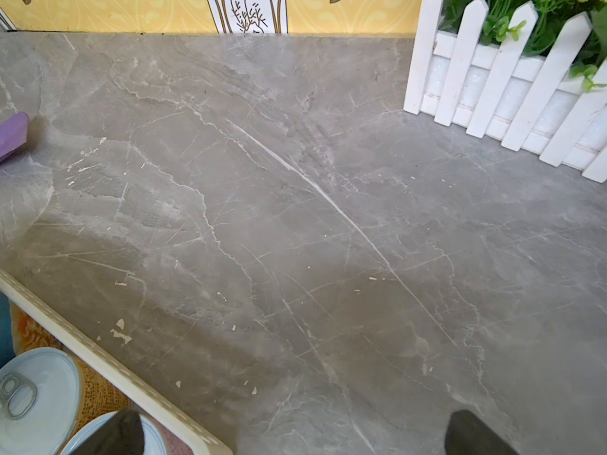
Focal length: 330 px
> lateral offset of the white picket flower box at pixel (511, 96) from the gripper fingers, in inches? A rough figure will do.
Should be 8 inches right.
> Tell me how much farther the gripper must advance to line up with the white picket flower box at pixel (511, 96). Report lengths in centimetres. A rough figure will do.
27 centimetres from the fingertips.
